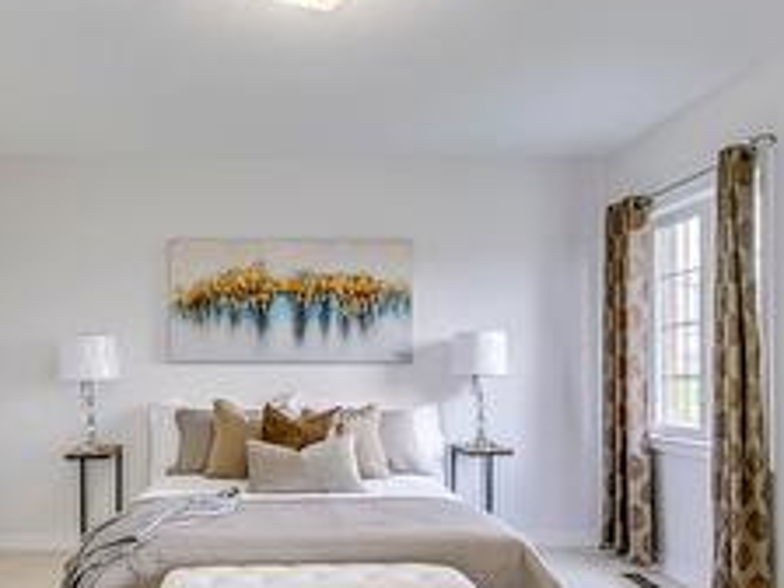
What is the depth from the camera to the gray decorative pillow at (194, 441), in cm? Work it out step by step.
Opposite edges: (194, 407), (190, 474)
True span parallel to the image plane ≈ 38.2 cm
Apparent span = √((194 - 190)² + (474 - 407)²) = 67 px
Focal length ≈ 830 px
Depth = focal length · true span / apparent span = 830 · 38.2 / 67 = 473.2 cm
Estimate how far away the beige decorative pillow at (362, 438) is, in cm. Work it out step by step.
Opposite edges: (359, 406), (370, 480)
True span parallel to the image plane ≈ 40.9 cm
Apparent span = √((370 - 359)² + (480 - 406)²) = 75 px
Depth = focal length · true span / apparent span = 830 · 40.9 / 75 = 452.6 cm
